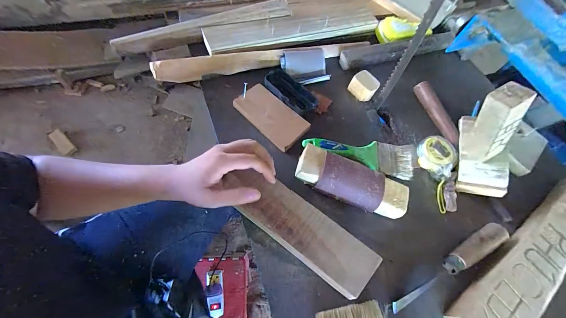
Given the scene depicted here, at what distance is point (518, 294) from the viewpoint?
1.187 feet

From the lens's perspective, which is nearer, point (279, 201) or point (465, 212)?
point (279, 201)

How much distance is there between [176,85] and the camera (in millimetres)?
1368

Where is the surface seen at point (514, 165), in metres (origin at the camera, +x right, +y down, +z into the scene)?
(0.431, 0.012, 0.483)

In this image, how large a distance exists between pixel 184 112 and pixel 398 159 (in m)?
1.14

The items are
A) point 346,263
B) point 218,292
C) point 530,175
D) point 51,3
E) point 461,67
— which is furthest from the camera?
point 51,3

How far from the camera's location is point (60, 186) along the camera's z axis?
352 millimetres

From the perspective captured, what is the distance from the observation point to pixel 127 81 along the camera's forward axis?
1.34 m

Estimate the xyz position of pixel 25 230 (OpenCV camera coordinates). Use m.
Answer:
(-0.389, 0.108, 0.392)

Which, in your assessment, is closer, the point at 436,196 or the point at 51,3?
the point at 436,196

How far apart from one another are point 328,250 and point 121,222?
0.40 meters

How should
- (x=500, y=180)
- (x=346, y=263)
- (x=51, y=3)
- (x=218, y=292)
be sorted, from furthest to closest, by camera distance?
(x=51, y=3) > (x=218, y=292) > (x=500, y=180) > (x=346, y=263)

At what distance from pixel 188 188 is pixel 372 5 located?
625 mm

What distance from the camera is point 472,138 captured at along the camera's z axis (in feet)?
1.40

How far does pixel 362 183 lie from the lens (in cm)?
39.0

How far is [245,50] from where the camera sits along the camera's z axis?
50.7cm

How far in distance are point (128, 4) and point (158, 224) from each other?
1.18 m

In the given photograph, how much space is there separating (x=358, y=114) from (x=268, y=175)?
0.26 m

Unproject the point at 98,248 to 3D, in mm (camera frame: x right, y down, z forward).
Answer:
(-321, 156, 450)

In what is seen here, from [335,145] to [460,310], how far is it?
0.949ft

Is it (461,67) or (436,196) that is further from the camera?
(461,67)

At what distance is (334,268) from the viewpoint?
1.120 ft

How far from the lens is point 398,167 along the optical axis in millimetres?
451
